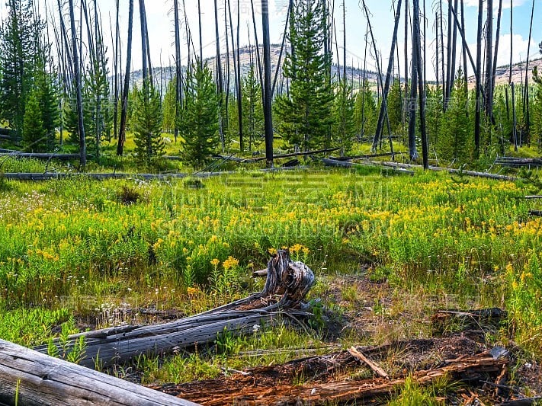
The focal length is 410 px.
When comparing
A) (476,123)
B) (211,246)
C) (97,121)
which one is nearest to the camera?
(211,246)

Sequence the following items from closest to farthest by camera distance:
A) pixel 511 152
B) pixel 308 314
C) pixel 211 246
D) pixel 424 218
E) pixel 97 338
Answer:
pixel 97 338 < pixel 308 314 < pixel 211 246 < pixel 424 218 < pixel 511 152

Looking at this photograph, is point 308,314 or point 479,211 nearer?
point 308,314

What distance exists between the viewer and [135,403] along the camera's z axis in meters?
2.01

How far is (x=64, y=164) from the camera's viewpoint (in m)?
17.7

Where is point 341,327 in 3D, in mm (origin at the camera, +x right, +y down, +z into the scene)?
(696, 1219, 4018)

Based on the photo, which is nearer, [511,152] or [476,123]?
[476,123]

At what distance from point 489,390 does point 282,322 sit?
5.66 ft

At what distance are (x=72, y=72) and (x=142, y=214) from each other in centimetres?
4387

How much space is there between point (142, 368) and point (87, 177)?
10581mm

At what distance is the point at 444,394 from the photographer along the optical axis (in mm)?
2657

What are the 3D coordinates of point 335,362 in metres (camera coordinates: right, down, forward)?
(0.48, 1.19, 3.05)

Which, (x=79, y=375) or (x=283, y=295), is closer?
(x=79, y=375)

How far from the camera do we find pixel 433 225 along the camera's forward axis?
6.91 meters

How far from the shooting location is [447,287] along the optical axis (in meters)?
4.92

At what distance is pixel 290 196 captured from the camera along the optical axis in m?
10.0

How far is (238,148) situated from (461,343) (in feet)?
103

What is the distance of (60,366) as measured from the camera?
2277 millimetres

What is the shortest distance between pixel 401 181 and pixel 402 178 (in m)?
0.94

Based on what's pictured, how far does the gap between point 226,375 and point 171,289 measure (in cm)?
212

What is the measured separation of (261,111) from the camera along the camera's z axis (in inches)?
1521

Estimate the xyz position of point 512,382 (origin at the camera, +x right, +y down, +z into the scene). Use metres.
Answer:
(1.66, 1.23, 2.81)

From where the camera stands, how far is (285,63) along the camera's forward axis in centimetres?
2148
